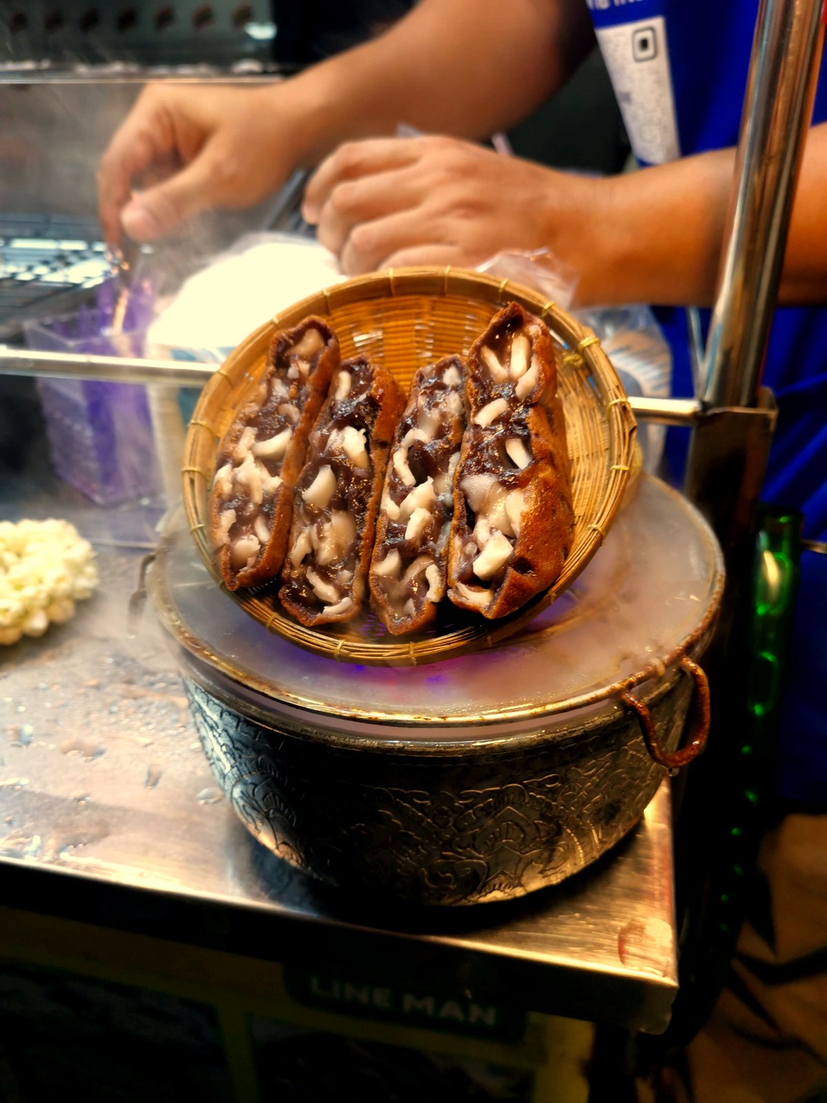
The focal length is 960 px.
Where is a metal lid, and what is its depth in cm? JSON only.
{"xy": [501, 678], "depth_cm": 35.9}
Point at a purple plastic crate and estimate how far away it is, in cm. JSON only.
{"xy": [99, 409], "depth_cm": 61.3}
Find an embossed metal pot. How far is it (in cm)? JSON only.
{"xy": [442, 753], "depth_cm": 33.9}
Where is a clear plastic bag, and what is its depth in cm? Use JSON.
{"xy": [610, 327], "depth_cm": 58.1}
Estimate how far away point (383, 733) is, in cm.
34.3
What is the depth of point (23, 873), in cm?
42.7
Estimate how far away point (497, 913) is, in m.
0.41
